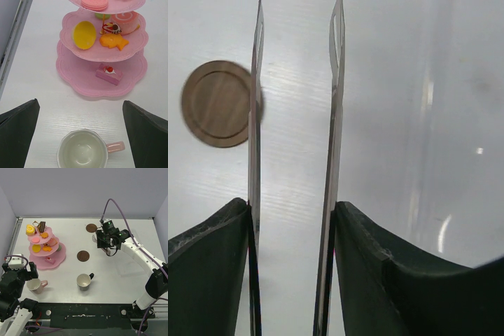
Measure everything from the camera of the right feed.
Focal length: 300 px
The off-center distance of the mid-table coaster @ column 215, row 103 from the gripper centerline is 82 mm to the left.
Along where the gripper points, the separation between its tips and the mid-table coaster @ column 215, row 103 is 170 mm.
